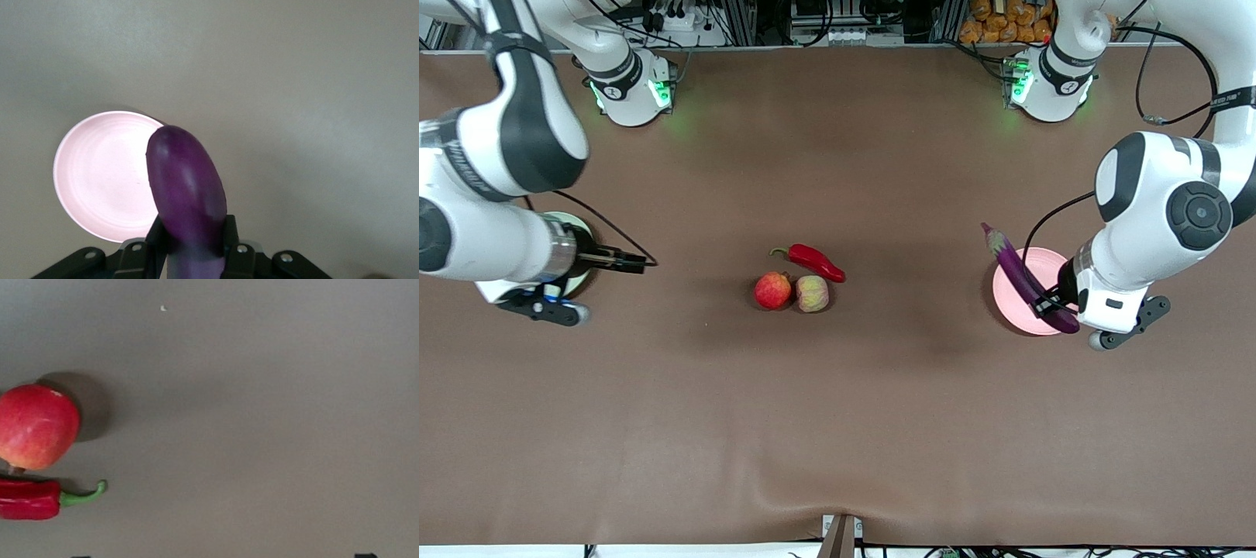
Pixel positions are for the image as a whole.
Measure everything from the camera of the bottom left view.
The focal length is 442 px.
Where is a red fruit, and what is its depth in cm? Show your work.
Location: (33, 425)
Edge pixels: (7, 461), (56, 391)
Size in pixels = sqrt((56 - 7)**2 + (461 - 391)**2) = 85 px
True size ~ 7.4 cm
Distance from the camera = focal length * true size / size in pixels = 442 * 7.4 / 85 = 38.5 cm
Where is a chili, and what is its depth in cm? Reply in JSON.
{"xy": [4, 496], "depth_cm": 45.6}
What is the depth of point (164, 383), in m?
0.44
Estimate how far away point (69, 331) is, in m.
0.41
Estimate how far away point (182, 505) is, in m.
0.50
